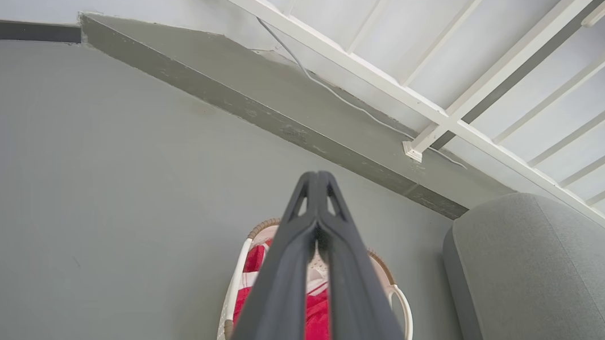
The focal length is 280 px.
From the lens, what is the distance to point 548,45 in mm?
841

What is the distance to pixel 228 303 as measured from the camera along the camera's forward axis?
349 mm

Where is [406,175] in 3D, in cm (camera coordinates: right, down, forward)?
(33.1, 1.8, 87.9)

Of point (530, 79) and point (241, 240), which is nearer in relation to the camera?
point (241, 240)

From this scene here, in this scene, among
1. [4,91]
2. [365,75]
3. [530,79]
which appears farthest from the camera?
[530,79]

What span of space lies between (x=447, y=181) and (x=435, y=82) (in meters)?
0.370

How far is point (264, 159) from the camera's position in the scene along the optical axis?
736 mm

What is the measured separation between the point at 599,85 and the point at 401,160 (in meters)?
0.672

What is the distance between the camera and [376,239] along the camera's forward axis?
2.457 ft

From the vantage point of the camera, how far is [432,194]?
3.011 feet

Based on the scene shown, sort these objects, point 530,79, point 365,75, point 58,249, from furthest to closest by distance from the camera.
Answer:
point 530,79 > point 365,75 > point 58,249

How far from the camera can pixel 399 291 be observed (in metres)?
0.483

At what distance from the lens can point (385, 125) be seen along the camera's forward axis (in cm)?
103.0

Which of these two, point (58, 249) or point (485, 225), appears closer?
point (58, 249)

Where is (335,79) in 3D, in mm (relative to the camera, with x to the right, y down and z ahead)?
(124, -344, 1044)

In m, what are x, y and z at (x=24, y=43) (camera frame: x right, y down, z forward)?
(-0.635, -0.288, 0.597)

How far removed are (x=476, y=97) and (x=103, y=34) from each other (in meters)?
1.027

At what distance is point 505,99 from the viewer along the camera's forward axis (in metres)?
1.000

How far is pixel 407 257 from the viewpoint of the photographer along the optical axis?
76.3 centimetres

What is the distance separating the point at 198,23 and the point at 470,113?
3.343ft

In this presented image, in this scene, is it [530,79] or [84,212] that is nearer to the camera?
[84,212]

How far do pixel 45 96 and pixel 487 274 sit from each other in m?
1.019

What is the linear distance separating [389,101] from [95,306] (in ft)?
3.436
